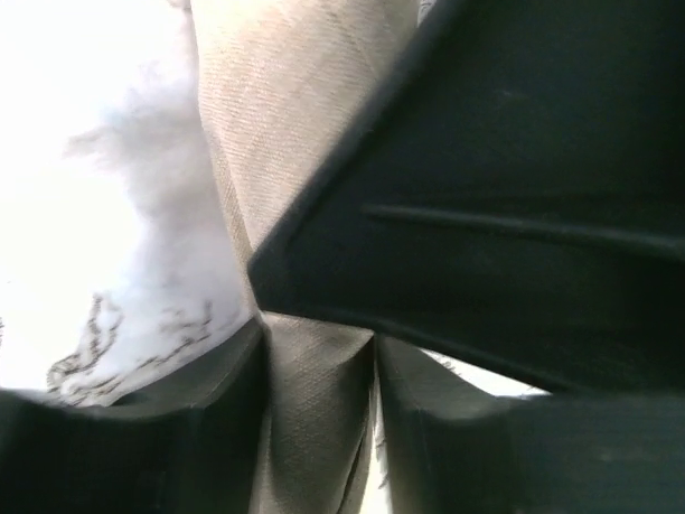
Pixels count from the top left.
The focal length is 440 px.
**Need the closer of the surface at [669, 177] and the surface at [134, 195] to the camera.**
the surface at [669, 177]

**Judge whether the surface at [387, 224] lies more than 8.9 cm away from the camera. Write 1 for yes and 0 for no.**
0

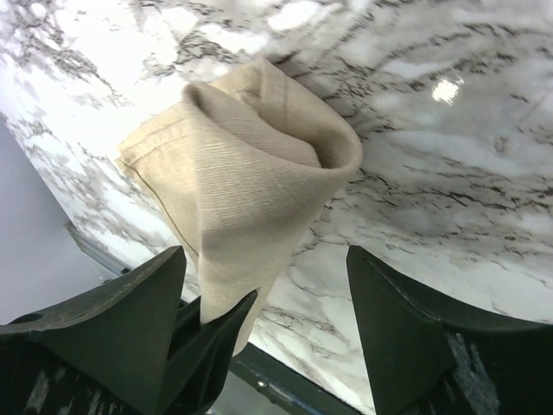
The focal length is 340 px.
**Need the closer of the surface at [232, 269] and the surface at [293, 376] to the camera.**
the surface at [232, 269]

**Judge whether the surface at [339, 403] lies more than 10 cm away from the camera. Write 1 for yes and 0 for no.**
1

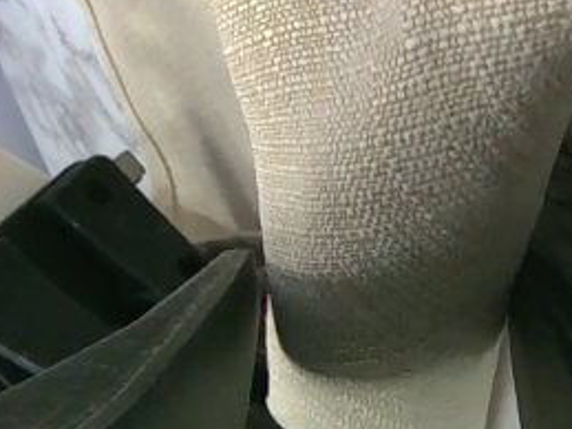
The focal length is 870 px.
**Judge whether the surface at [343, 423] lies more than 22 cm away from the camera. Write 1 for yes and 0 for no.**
0

